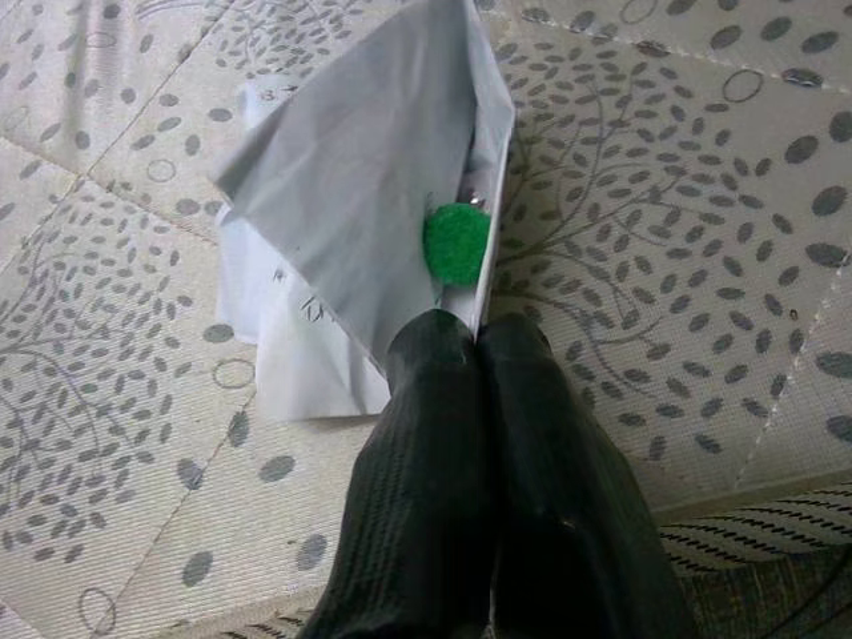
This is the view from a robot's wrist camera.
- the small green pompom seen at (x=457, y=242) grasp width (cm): 1.5
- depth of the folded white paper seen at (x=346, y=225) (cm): 11.3
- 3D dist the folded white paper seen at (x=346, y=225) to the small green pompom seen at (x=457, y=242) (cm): 2.8
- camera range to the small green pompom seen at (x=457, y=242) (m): 0.127
